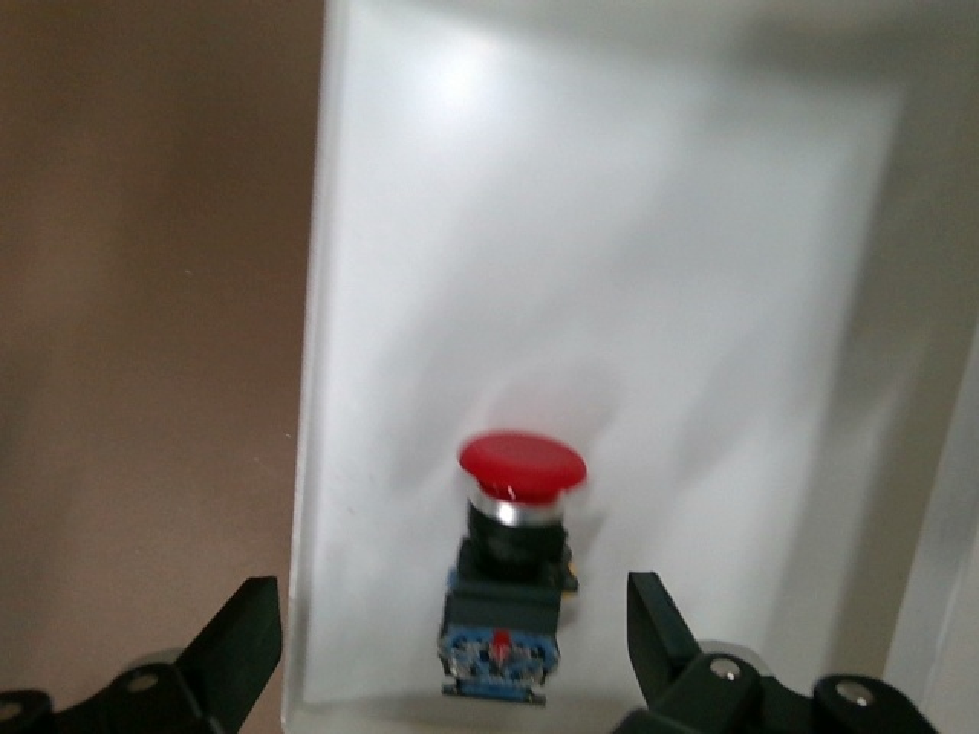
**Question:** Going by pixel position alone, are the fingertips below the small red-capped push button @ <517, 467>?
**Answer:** Yes.

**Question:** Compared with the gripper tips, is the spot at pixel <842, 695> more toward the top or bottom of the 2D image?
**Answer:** Bottom.

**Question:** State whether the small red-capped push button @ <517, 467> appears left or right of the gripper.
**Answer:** Right.

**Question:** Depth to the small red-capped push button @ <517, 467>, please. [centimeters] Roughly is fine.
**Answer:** About 27 centimeters.

